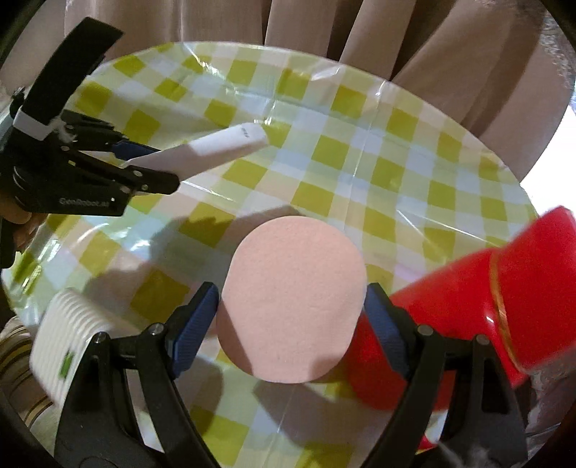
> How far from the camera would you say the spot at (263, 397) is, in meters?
~0.16 meters
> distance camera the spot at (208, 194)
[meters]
~0.30 meters
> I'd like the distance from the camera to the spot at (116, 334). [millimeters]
~160 millimeters
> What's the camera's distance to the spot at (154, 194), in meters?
~0.28 meters
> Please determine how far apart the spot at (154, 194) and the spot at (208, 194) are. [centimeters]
~8 centimeters
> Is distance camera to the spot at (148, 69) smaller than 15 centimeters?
No
